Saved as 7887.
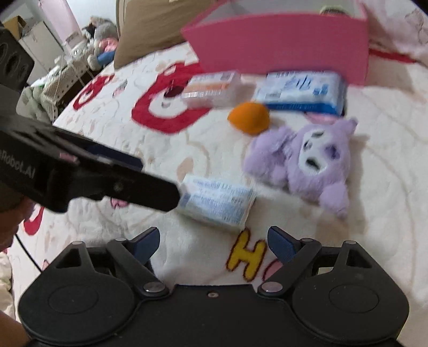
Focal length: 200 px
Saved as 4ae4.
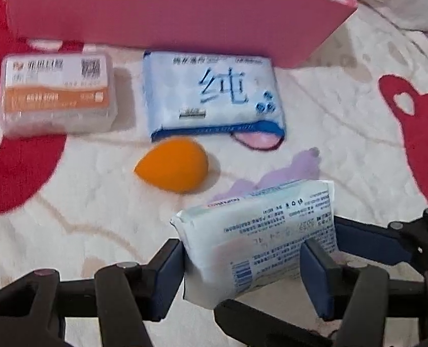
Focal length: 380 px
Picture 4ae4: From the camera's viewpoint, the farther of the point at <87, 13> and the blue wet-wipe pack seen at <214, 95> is the blue wet-wipe pack seen at <214, 95>.
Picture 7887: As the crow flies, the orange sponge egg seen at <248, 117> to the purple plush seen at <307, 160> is 9 cm.
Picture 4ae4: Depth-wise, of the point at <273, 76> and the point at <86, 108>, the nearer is the point at <86, 108>.
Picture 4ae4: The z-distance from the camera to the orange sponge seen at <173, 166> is 26 cm.
